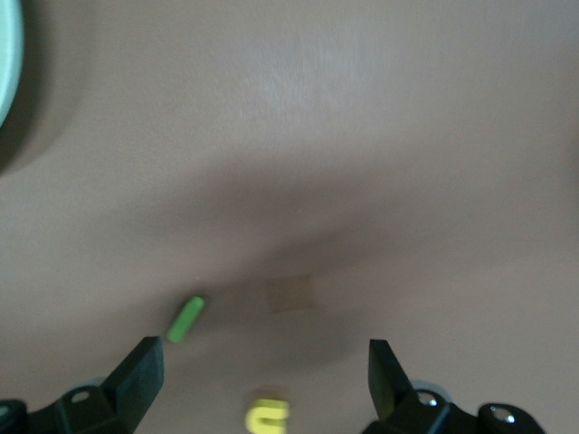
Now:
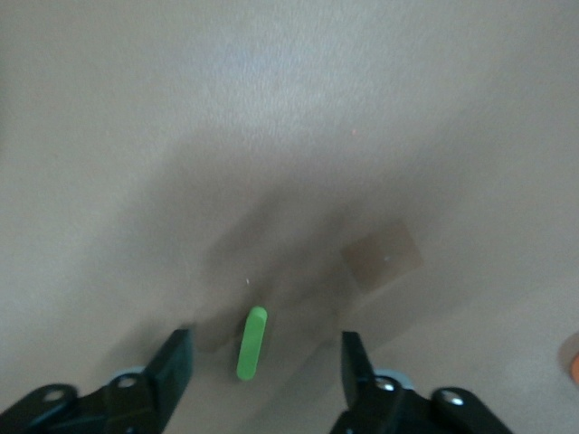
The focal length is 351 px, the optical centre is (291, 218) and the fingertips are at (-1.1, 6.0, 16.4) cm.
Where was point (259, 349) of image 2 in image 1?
[189, 324]
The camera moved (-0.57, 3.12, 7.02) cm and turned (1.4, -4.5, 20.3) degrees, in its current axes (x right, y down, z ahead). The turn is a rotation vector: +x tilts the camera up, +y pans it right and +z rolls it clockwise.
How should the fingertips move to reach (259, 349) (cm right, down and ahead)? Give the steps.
In image 1: (189, 324)
Lens distortion: small
With the camera's turn undone = (189, 324) rotated by (-1.4, 4.5, -20.3) degrees = (261, 356)
Disparity in y = 356 - 349 = 7 px, too small to triangulate
Depth by eye ≈ 15.6 cm
Right of the camera = (x - centre x) × depth / focal length = (259 - 291) × 15.6 / 351 = -1.4 cm
Down from the camera = (y - centre y) × depth / focal length = (349 - 218) × 15.6 / 351 = 5.8 cm
Offset = (right, down, depth) - fingertips = (-1.4, 5.8, 15.6) - (-1.1, 6.0, 16.4) = (-0.3, -0.2, -0.8) cm
Between the fingers? yes
